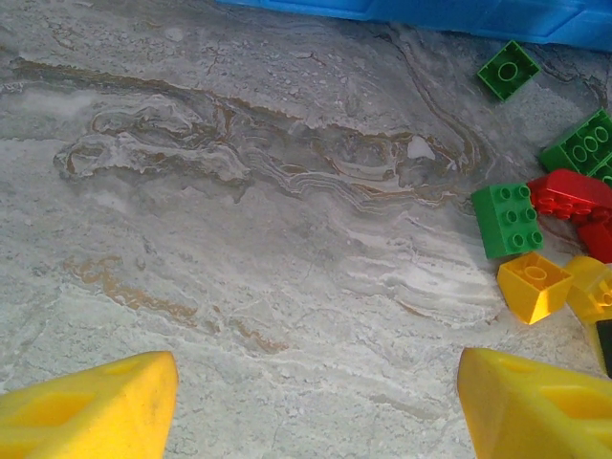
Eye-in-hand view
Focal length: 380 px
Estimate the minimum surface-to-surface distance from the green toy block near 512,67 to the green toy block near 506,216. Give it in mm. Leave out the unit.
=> 74
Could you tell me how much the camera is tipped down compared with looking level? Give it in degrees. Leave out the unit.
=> 71
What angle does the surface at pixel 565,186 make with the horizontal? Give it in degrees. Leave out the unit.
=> 2
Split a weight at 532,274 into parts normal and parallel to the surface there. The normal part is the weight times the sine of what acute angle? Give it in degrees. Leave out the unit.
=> 44
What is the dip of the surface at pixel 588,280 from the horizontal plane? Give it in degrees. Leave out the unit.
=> 61
